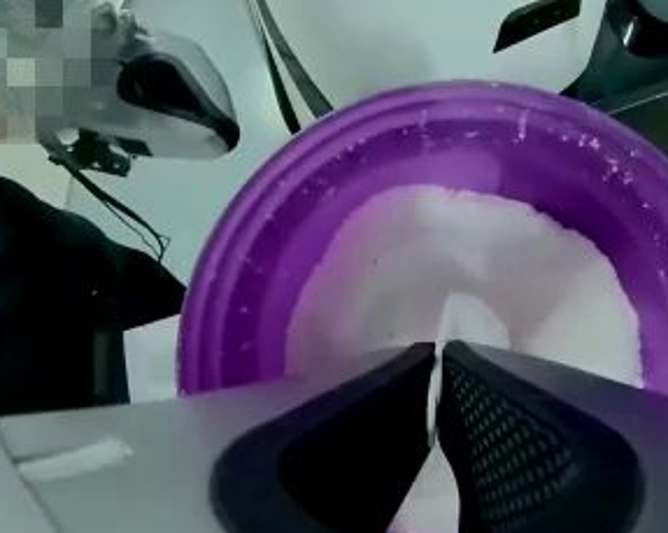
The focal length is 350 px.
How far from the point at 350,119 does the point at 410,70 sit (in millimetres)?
277

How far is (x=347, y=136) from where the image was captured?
0.121 meters

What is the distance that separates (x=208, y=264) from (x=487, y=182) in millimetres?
121

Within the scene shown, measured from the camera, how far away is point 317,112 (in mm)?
507

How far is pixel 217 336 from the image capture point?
0.382ft

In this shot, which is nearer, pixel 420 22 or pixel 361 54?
pixel 420 22

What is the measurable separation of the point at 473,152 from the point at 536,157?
27 millimetres

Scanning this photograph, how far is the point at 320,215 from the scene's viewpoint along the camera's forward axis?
13.8 centimetres

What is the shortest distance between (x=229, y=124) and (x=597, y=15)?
0.557 meters

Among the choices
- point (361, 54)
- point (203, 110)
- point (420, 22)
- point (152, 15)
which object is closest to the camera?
point (203, 110)

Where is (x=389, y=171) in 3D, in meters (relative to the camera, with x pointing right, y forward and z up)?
(0.022, 0.140, 0.039)

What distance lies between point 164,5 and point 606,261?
11.044ft

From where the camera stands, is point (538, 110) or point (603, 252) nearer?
point (538, 110)

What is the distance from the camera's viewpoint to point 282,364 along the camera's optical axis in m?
0.144

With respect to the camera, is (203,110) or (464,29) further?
(464,29)

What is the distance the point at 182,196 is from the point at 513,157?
1638 mm

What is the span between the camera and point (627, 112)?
24.1cm

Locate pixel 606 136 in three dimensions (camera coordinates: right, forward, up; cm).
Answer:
(9.2, 9.0, 4.2)

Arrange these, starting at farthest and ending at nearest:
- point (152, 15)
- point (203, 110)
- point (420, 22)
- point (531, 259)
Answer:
point (152, 15)
point (420, 22)
point (203, 110)
point (531, 259)

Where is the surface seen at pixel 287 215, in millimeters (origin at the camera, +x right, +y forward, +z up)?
(-17, 127, 18)

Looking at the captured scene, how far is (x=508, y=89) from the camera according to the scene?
0.101 metres

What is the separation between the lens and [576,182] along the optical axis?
0.382 ft

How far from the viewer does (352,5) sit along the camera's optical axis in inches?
11.10
